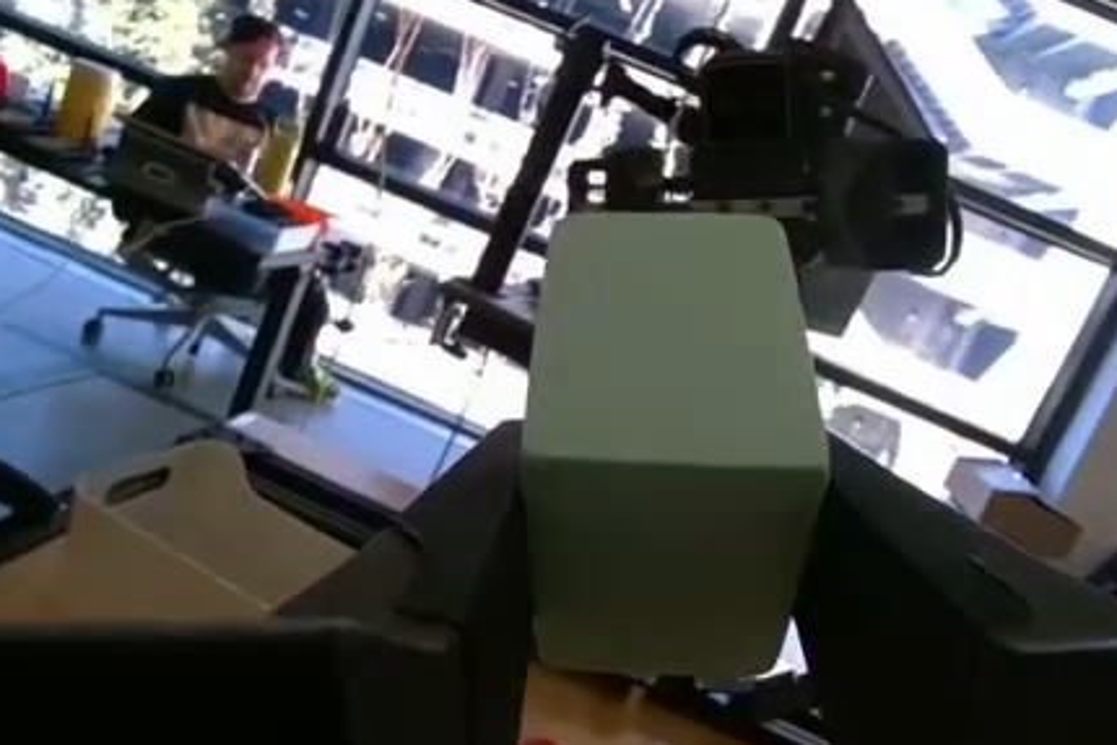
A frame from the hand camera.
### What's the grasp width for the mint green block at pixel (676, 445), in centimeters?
Something like 2.9 centimeters.

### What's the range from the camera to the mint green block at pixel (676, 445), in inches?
Looks like 3.2 inches.

